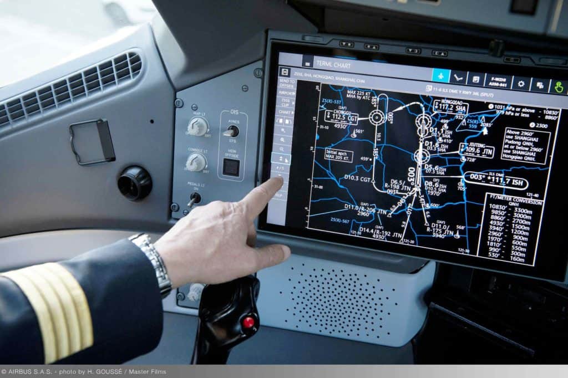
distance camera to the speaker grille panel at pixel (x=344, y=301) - 101 cm
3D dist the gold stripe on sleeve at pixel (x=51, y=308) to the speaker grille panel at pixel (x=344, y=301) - 40 cm
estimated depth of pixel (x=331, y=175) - 95 cm
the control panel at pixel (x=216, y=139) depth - 99 cm
